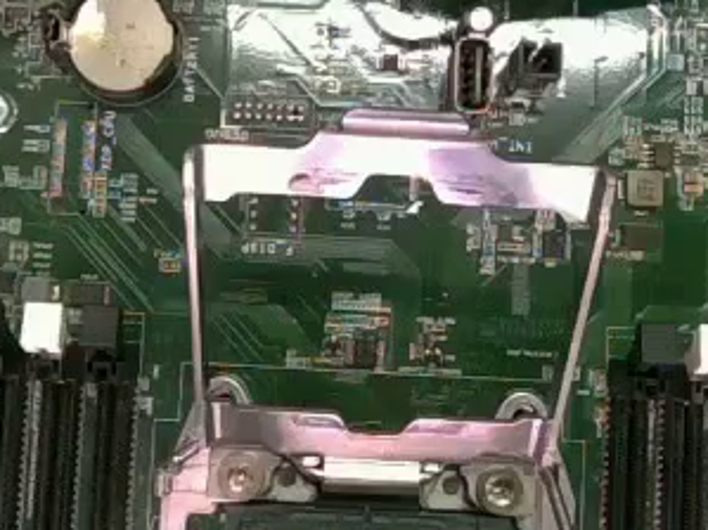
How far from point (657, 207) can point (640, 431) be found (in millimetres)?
42

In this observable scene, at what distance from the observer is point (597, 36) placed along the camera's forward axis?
7.15 inches

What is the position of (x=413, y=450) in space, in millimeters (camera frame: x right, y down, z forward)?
(10, 33, 167)

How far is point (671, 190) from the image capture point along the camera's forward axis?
180 millimetres

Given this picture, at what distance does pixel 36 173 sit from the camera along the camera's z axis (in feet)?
0.580

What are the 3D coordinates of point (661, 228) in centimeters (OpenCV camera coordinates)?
(5.8, -0.7, 17.9)

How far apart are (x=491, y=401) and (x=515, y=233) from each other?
0.104 feet

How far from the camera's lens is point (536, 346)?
17.7 cm

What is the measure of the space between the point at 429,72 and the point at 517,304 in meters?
0.047

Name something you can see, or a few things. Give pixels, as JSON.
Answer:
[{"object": "cpu cover", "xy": [391, 171]}]

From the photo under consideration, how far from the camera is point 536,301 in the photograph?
178 millimetres

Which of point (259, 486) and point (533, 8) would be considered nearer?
point (259, 486)

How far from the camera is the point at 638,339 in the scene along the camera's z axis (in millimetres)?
163

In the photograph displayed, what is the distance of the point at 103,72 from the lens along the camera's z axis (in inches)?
6.79

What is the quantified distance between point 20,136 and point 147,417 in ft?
0.193

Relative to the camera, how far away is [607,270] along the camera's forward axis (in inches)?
7.01
